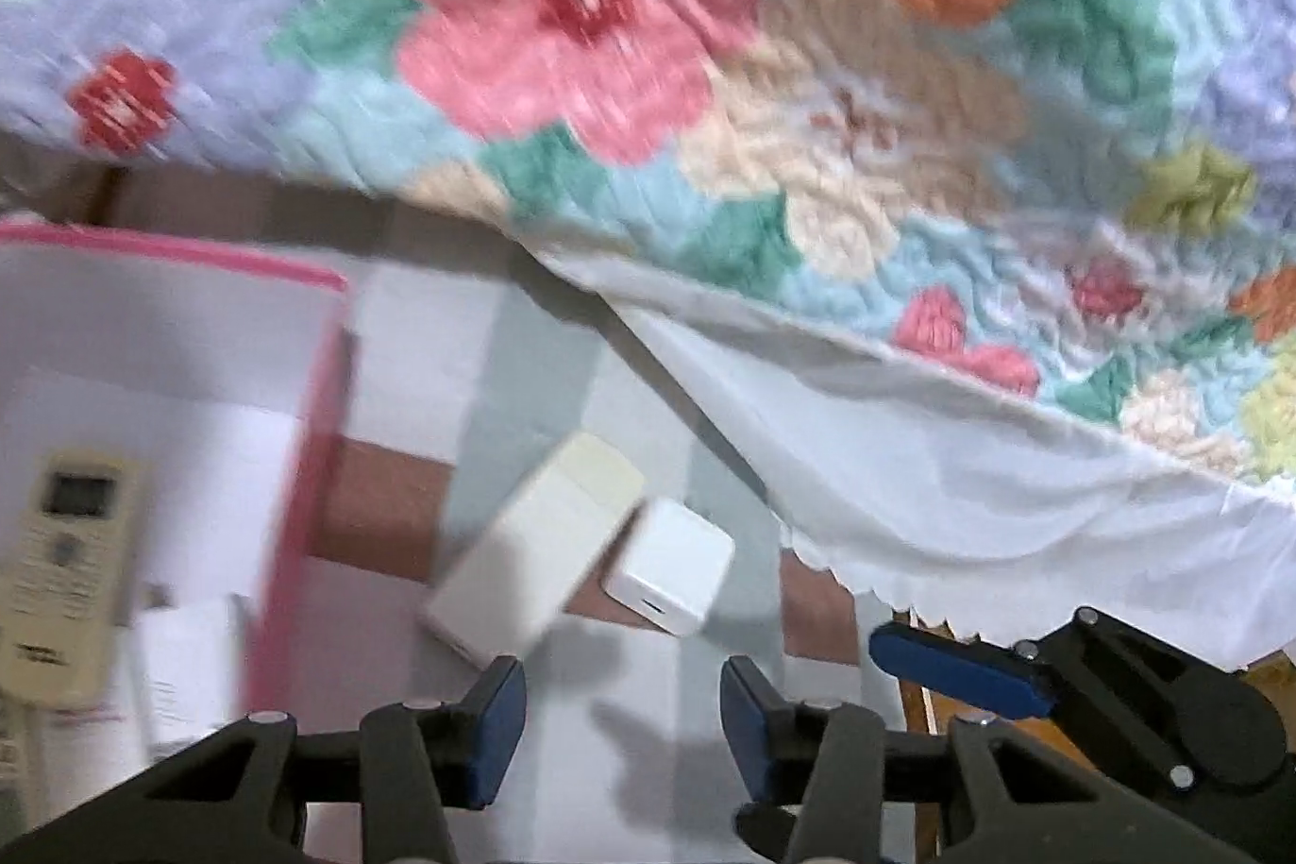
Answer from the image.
Packing a shelf left to right in the order shown in the photo, does the white cube located at (666,575) go in after or before the cream remote located at (58,604)? Answer: After.
Someone named the side of the white cube located at (666,575) that the cream remote located at (58,604) is on and got it right. Which side did they name, right or left? Answer: Left.
